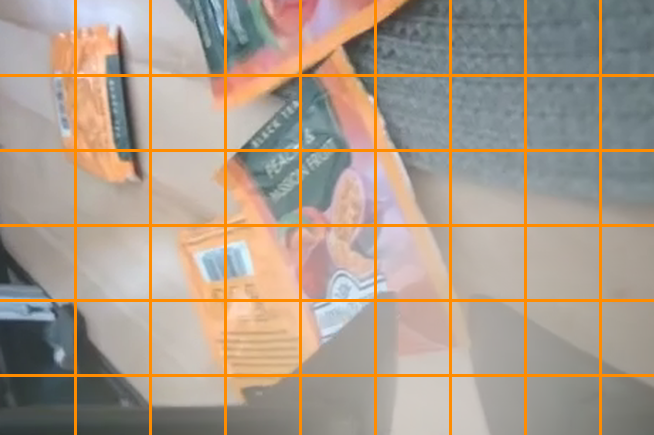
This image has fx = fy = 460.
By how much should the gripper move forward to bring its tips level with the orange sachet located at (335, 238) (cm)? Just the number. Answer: 2.2
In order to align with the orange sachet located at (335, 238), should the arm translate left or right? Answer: left
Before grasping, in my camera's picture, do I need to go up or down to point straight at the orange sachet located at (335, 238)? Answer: up
